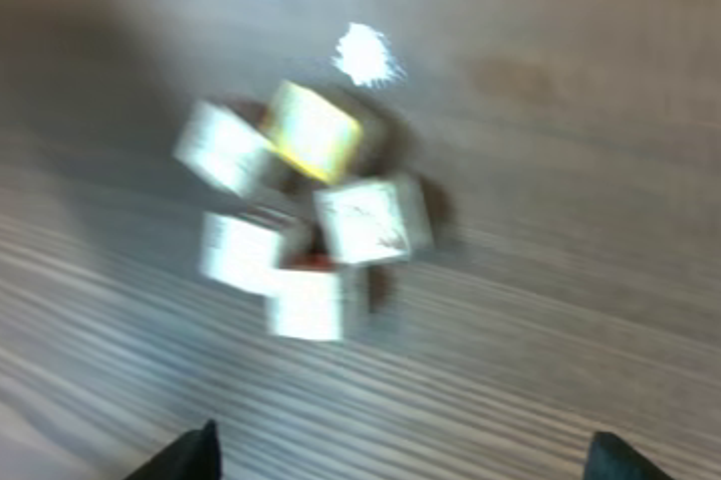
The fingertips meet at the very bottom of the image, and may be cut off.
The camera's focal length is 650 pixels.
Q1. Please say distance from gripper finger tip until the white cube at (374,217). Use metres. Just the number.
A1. 0.174

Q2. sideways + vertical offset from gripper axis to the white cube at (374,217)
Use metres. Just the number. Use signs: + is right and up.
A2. [-0.012, -0.037]

